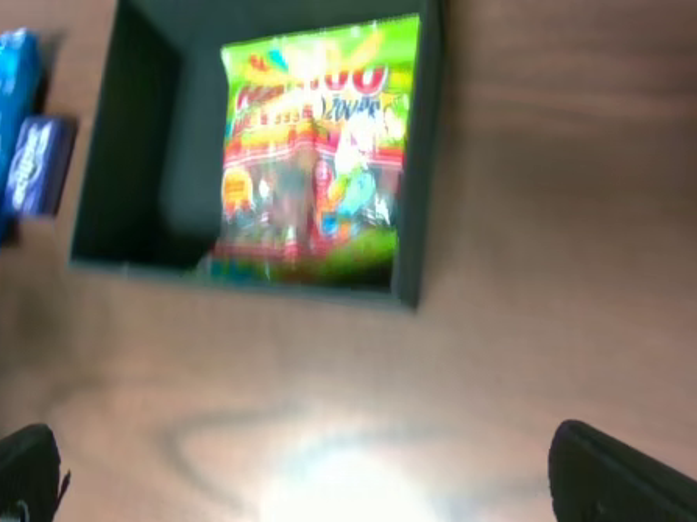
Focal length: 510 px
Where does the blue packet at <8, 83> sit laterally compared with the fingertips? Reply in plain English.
About 23.3 centimetres left.
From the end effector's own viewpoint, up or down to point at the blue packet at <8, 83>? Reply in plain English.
Up.
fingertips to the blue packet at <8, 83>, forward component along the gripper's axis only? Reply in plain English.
It's 35.6 centimetres.
